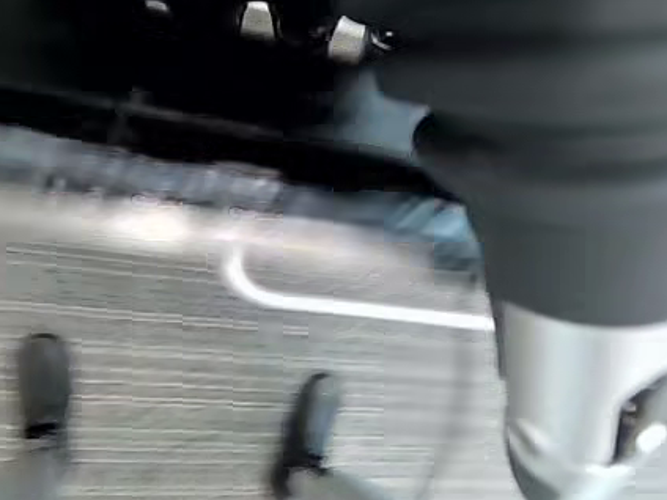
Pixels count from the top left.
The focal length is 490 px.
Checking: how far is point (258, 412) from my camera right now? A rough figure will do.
0.70 m
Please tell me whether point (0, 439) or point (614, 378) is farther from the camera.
point (0, 439)
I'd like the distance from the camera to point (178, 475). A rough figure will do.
0.67 m
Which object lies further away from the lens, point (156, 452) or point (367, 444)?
point (367, 444)
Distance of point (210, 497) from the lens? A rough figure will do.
0.68 m
